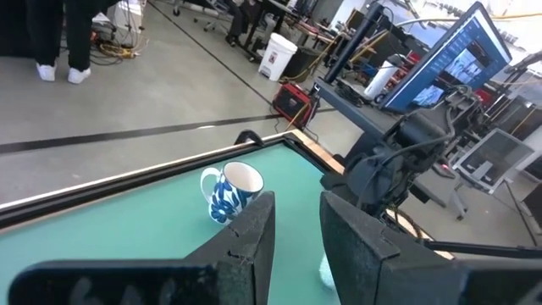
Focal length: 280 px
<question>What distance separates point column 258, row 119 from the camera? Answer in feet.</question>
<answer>9.8</answer>
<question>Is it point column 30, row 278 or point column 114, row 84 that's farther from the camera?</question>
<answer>point column 114, row 84</answer>
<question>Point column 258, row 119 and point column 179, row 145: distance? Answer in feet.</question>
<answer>3.8</answer>
